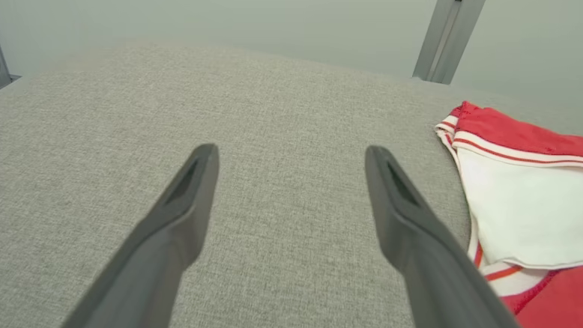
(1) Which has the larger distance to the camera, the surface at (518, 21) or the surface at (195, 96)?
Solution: The surface at (518, 21).
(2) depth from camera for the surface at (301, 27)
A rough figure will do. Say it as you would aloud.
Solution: Seventy-two centimetres.
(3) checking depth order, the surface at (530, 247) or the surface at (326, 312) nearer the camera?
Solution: The surface at (326, 312).
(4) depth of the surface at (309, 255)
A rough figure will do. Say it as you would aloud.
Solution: Twenty-two centimetres.
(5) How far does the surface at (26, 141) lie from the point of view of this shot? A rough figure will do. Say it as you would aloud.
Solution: Twenty-seven centimetres.
